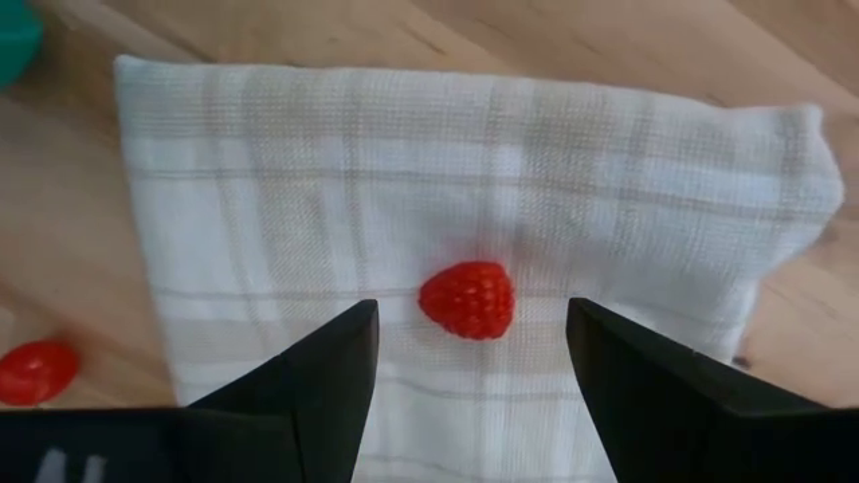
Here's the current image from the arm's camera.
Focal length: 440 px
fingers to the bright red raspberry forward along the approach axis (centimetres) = 1.5
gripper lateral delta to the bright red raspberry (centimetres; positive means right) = -0.2
